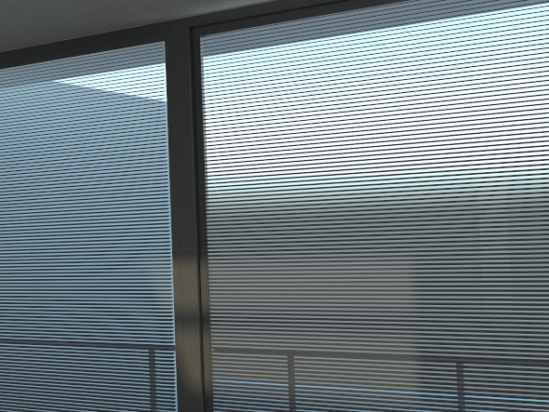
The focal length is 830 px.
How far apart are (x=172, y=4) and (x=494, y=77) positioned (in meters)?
1.53

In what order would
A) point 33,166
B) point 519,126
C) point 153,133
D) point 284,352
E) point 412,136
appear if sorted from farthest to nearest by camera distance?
point 33,166, point 153,133, point 284,352, point 412,136, point 519,126

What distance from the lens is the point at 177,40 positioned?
13.5ft

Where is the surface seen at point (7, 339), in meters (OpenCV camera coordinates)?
(-1.49, 0.75, 4.70)

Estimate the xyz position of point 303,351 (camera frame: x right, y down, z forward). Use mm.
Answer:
(134, 660, 3766)

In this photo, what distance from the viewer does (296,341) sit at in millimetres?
3794

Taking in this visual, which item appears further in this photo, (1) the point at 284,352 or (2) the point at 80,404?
(2) the point at 80,404

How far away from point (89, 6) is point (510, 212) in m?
2.11

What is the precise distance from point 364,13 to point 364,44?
134 mm

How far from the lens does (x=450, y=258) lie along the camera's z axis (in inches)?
136

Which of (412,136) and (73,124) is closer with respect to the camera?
(412,136)

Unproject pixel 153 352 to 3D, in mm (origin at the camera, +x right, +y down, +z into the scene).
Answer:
(-608, 738, 4193)

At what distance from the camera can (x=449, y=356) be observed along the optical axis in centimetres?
342

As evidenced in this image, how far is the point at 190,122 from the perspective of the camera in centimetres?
408

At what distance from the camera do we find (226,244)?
3.97 meters

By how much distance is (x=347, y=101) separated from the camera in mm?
3683

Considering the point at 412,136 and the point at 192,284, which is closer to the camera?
the point at 412,136

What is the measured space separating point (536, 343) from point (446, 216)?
0.62 m

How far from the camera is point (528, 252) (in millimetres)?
3263

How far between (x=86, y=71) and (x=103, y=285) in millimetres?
1142

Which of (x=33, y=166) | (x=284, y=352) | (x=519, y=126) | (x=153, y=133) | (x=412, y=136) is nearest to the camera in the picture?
(x=519, y=126)

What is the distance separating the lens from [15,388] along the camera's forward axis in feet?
15.4

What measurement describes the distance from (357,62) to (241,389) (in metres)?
1.62
